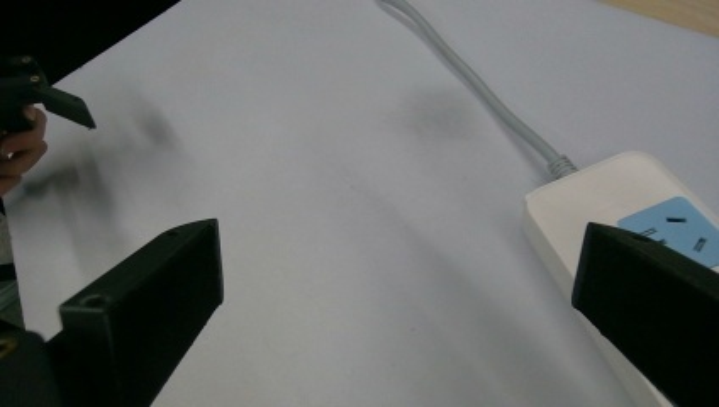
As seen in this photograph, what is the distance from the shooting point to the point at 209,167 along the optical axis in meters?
0.318

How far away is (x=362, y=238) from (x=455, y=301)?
71 millimetres

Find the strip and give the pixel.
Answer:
[623, 224]

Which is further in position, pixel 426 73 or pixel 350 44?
pixel 350 44

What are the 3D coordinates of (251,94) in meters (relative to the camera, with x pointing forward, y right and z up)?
(0.350, -0.102, 0.104)

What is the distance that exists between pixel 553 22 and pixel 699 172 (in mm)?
154

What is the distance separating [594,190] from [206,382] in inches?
9.74

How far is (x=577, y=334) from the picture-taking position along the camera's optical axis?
0.602 feet

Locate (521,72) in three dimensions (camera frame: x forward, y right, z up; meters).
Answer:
(0.274, 0.122, 0.098)

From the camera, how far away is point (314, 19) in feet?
1.250

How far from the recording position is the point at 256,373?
0.718 ft

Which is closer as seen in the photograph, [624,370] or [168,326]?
[168,326]

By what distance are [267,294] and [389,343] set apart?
0.087 metres

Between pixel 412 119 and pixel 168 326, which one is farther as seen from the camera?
pixel 412 119

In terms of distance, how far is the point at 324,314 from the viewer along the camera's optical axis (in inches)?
8.85

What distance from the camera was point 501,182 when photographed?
23.6cm

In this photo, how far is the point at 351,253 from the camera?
240 mm

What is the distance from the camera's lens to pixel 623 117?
23.4 centimetres
